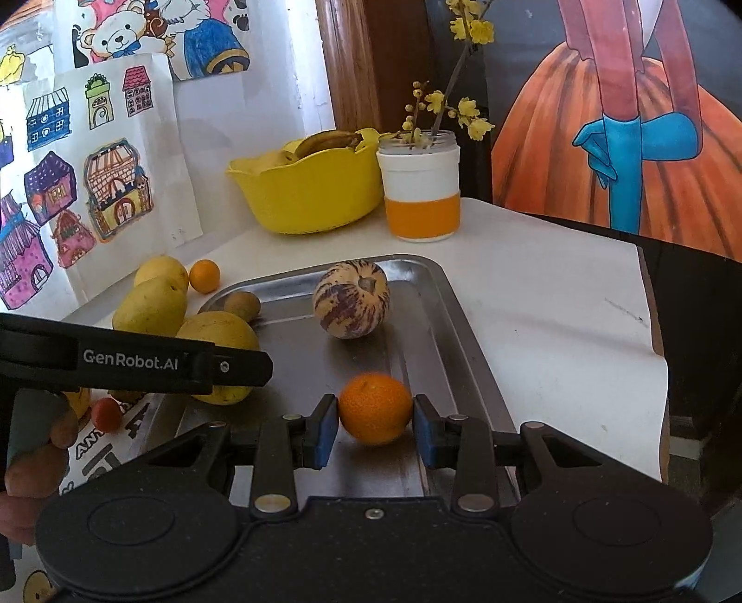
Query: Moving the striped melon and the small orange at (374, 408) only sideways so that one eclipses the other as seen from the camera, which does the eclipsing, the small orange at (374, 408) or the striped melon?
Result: the small orange
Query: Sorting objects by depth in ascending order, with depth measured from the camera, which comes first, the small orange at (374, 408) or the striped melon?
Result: the small orange
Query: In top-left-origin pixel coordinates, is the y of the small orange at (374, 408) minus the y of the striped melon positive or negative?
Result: positive
